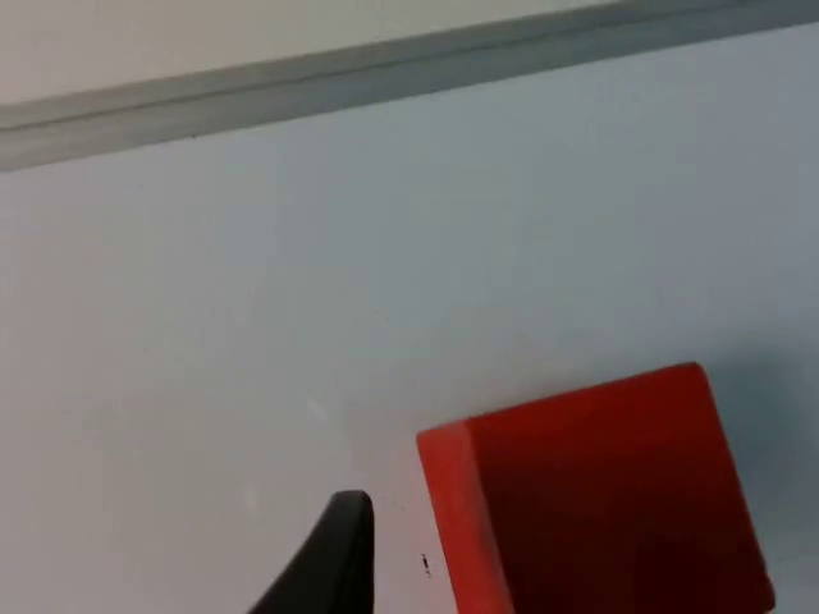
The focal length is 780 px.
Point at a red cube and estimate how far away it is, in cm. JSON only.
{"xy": [602, 500], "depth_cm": 15.5}
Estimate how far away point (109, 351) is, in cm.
19.6
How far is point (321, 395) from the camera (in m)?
0.203
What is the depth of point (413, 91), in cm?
22.7
